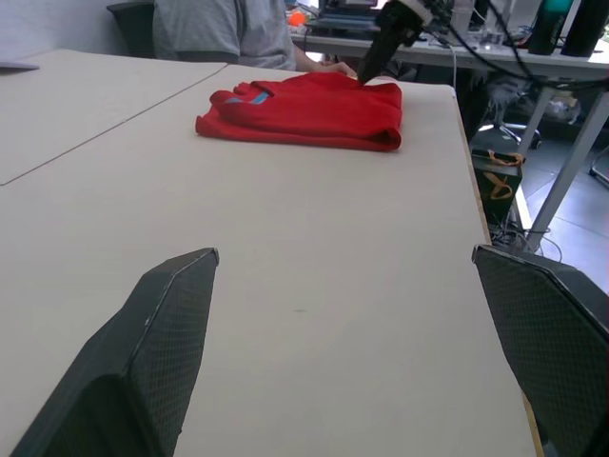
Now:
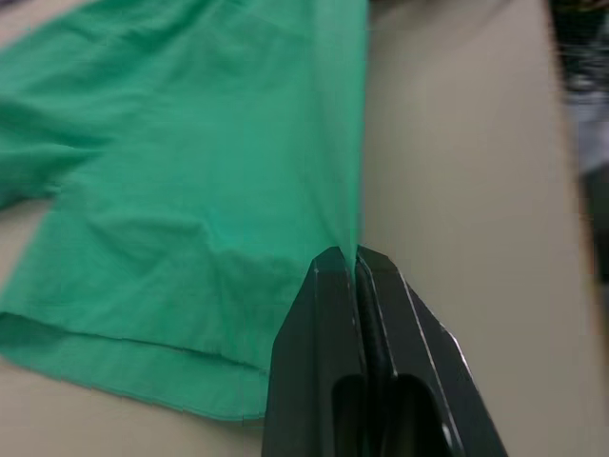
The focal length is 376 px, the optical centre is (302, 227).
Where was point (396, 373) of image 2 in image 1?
on the gripper
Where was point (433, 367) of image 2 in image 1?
on the gripper
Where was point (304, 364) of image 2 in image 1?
on the gripper
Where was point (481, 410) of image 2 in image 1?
on the gripper
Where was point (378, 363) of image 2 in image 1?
on the gripper
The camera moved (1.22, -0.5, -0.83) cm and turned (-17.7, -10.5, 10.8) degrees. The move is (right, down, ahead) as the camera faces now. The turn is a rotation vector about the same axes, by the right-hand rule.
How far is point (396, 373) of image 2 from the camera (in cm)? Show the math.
Match in image 1: it moves with the camera, so can't triangulate
Estimated depth ≈ 5.6 cm
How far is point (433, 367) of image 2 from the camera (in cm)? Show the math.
Match in image 1: it moves with the camera, so can't triangulate
Estimated depth ≈ 5.8 cm
